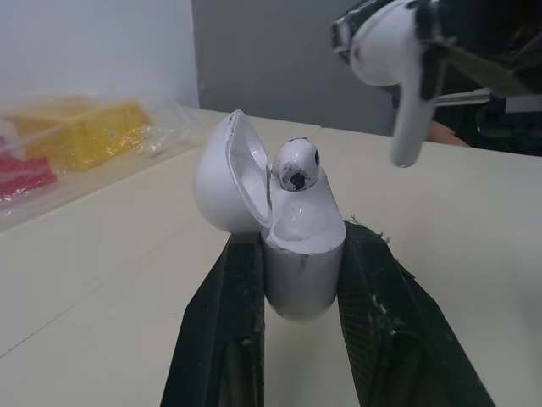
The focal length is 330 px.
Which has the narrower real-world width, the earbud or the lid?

earbud

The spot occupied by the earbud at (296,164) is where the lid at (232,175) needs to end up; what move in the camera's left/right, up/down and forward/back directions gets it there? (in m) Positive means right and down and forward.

0.014, -0.003, 0.006

